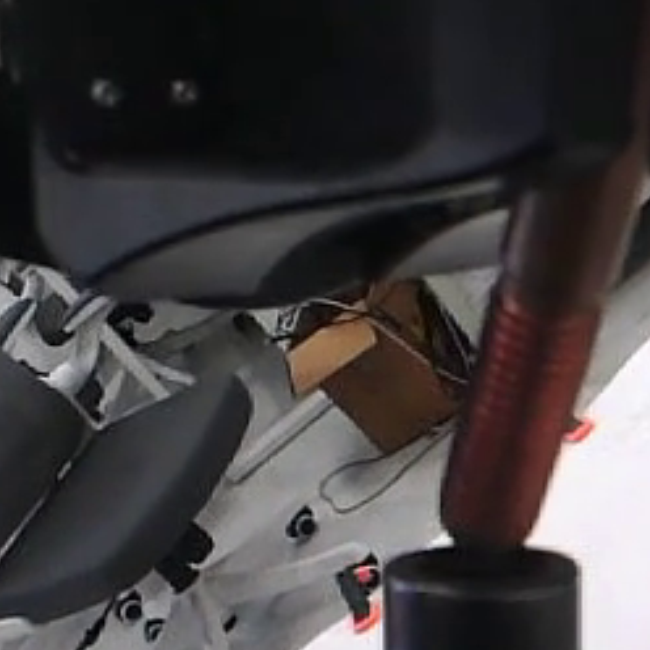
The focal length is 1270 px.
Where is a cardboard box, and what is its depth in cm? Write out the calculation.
Position in the image: (376, 357)
Opposite edges: (296, 394), (445, 351)
Size in the image = √((445 - 296)² + (394 - 351)²) = 155 px
Real size ≈ 31.2 cm
Depth = focal length × real size / size in the image = 1270 × 31.2 / 155 = 255.6 cm
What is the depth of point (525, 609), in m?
0.104
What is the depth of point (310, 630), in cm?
225.4
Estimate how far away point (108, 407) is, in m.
2.877
